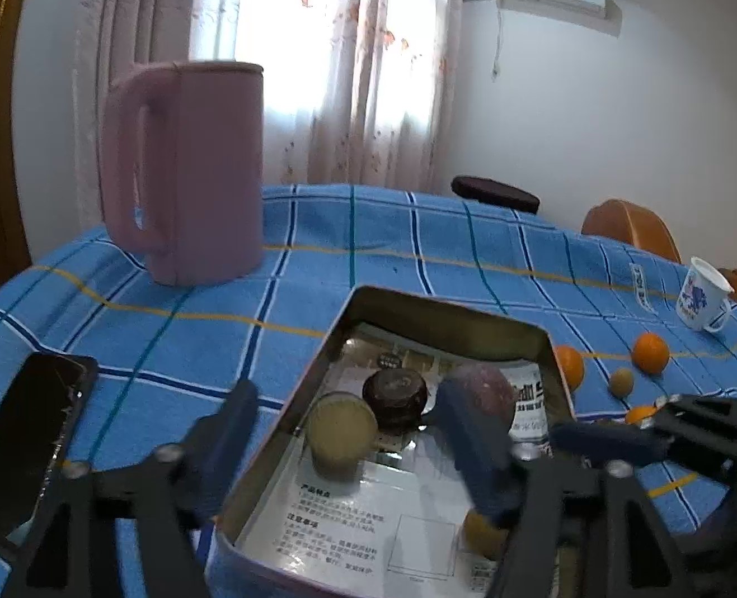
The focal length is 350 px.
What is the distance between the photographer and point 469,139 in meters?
2.351

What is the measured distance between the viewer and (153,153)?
235mm

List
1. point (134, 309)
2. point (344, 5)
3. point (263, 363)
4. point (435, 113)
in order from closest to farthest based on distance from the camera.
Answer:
point (263, 363) → point (134, 309) → point (344, 5) → point (435, 113)

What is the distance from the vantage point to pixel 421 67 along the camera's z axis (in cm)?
176.4

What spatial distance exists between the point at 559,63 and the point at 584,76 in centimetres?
20.6

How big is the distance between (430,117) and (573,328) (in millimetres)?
2079

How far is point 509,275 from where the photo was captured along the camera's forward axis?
0.407 m

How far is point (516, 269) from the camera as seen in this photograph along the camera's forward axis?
0.416m

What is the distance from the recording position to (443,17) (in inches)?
65.69

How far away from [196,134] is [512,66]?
2.641 metres

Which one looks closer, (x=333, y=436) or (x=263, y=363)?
(x=333, y=436)

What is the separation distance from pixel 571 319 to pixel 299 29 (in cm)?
124.1

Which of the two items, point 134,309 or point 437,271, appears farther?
point 437,271

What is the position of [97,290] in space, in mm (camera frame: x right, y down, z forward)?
(-253, -8, 247)

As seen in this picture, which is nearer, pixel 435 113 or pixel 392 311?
pixel 392 311

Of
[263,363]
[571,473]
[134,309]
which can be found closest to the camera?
[571,473]

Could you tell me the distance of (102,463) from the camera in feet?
0.422

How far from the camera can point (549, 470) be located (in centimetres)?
6.7

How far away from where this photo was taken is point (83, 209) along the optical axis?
23.12 inches

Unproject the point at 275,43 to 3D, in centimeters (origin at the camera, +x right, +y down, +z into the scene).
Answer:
(-29.6, -86.0, 88.2)

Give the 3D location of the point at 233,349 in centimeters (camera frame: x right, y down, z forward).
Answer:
(-9.7, 3.7, 23.0)

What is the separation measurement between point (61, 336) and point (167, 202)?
5.99 inches

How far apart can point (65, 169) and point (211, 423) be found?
0.879 metres
